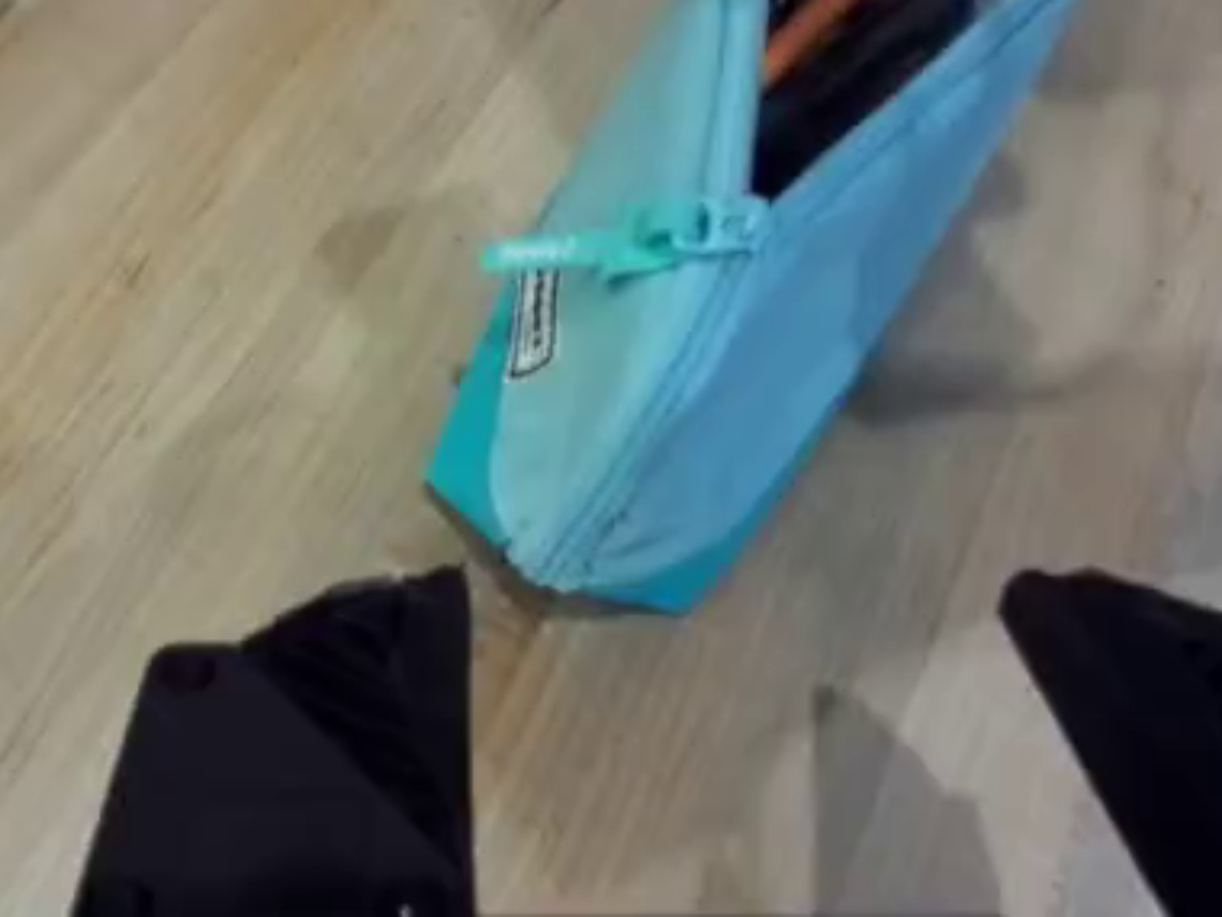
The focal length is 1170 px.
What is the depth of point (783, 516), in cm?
31.2
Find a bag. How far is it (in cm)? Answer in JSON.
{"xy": [696, 304], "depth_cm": 22.8}
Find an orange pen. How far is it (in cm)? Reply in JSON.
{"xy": [811, 27], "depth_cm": 32.2}
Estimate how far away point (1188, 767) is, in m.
0.159
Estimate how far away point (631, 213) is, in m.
0.241
